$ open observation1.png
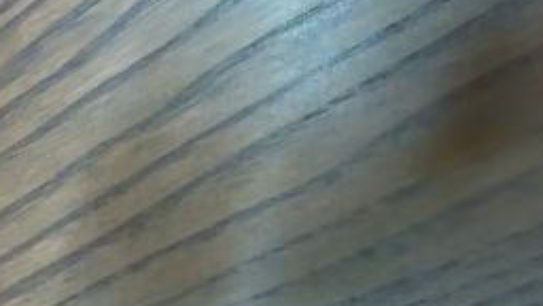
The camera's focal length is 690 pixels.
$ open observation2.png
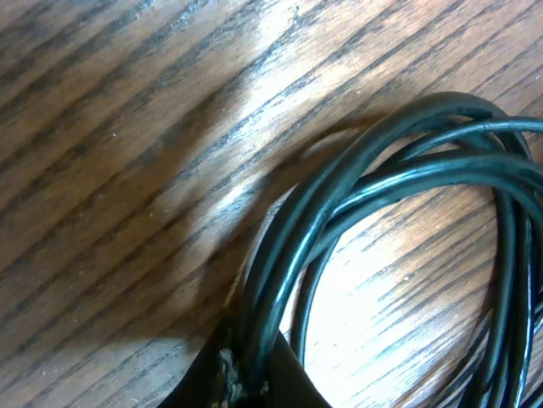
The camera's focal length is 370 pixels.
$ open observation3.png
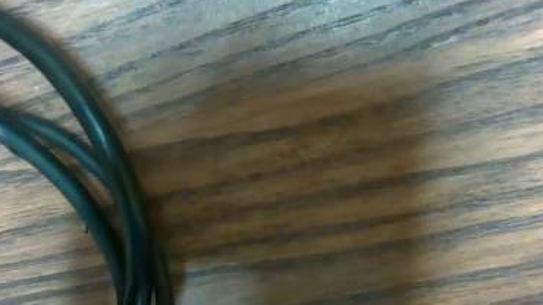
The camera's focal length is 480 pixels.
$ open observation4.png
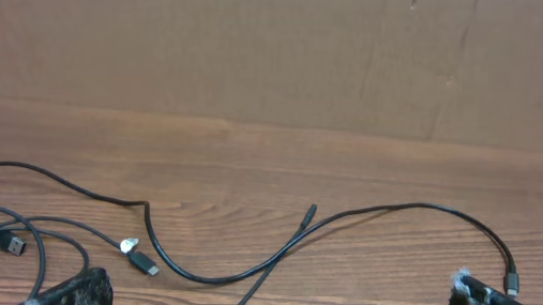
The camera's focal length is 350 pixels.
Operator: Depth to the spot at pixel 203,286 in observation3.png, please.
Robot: ~9.6 cm.
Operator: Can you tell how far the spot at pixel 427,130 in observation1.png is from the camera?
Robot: ~14.5 cm.
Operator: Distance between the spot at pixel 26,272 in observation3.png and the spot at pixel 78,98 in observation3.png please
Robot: ~3.8 cm.
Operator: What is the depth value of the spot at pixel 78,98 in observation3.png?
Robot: ~9.0 cm.
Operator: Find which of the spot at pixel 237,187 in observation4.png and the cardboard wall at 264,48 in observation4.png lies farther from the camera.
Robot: The cardboard wall at 264,48 in observation4.png.
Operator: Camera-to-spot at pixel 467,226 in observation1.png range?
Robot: ~14.7 cm.
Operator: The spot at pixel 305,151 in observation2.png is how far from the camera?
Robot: ~8.8 cm.
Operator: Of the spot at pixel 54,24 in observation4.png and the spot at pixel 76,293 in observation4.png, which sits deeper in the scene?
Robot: The spot at pixel 54,24 in observation4.png.
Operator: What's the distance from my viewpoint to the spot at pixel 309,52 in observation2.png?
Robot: ~8.1 cm.
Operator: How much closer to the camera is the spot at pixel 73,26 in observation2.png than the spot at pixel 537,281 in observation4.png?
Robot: 27.4 cm.
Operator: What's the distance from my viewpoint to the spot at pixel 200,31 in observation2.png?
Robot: ~7.1 cm.
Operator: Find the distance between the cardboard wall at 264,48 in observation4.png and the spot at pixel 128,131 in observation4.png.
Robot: ~24.8 cm.
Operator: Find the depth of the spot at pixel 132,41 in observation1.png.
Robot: ~15.3 cm.
